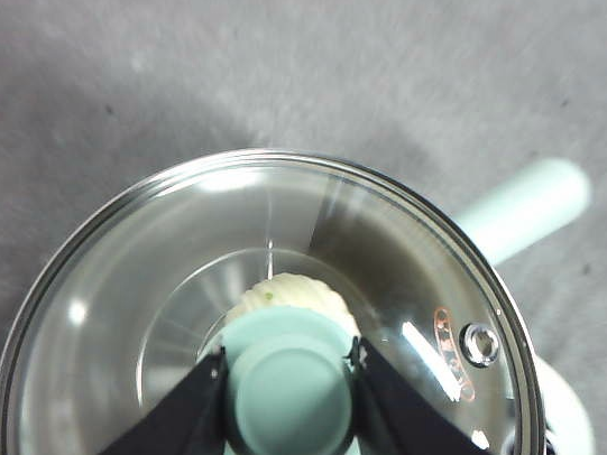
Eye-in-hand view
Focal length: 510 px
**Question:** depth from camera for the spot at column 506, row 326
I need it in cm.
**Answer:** 17 cm.

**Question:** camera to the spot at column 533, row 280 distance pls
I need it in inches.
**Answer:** 14 in.

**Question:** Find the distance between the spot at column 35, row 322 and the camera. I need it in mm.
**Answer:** 150 mm.

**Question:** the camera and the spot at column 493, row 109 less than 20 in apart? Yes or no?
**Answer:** Yes.

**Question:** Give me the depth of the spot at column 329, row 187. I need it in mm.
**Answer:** 179 mm.

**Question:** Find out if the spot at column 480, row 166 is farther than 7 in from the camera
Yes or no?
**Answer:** Yes.

